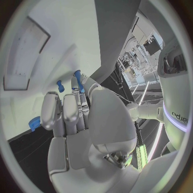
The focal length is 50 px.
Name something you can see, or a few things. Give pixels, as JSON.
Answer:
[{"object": "blue peg", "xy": [79, 77]}]

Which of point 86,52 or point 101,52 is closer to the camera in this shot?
point 86,52

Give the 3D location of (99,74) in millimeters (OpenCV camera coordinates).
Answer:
(32, -108, 318)

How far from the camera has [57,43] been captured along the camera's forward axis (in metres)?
0.05

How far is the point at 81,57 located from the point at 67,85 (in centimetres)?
8.0

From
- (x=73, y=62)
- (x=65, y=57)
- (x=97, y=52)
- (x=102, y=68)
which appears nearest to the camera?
(x=65, y=57)

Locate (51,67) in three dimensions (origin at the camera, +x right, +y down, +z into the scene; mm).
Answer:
(-72, -38, 69)

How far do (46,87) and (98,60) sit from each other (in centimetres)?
16.9

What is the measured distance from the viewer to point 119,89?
2.111ft

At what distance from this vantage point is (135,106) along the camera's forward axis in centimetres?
34.8

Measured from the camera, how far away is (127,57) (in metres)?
2.76

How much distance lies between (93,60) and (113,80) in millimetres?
558

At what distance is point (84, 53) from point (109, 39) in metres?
0.08

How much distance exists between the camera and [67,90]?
174 millimetres

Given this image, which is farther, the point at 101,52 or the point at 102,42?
the point at 101,52

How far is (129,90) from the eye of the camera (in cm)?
126.5

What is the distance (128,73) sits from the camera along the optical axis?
119.47 inches

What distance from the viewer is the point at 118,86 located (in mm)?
648
